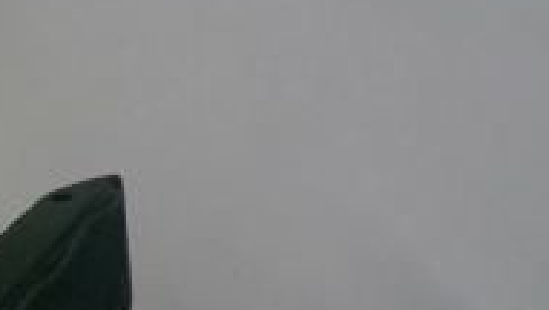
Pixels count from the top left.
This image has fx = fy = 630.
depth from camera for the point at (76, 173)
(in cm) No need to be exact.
18 cm.
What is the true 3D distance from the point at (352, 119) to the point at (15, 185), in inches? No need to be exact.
4 in.
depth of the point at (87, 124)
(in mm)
199 mm.
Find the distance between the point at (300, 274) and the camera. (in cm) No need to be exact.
17 cm.
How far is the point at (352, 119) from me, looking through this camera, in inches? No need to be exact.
9 in.
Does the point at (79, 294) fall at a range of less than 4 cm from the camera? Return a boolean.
False
